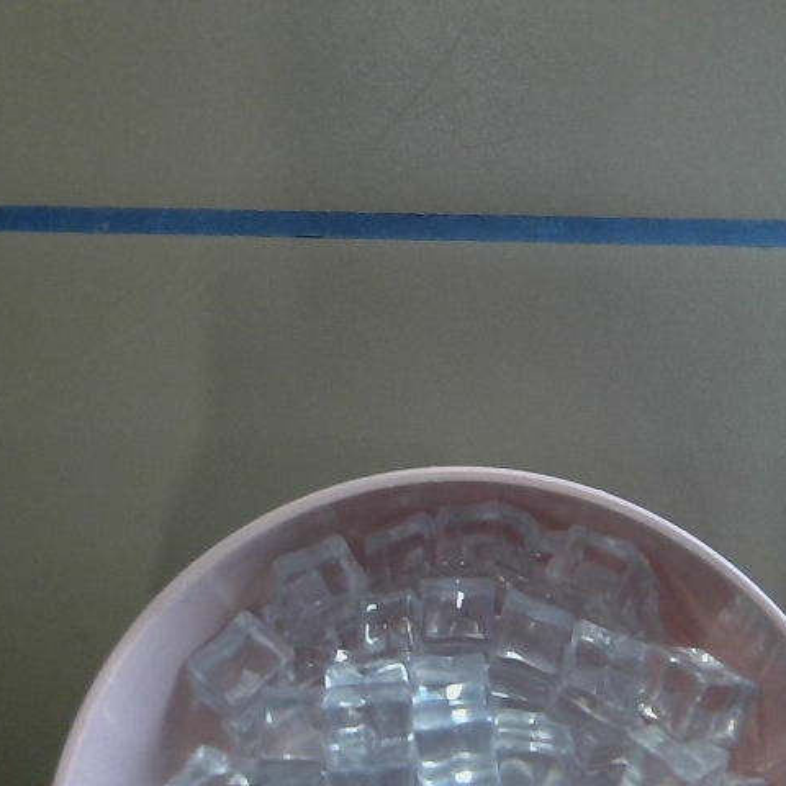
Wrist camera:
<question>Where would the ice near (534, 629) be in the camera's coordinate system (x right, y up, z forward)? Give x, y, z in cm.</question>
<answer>(3.2, -7.1, 22.4)</answer>
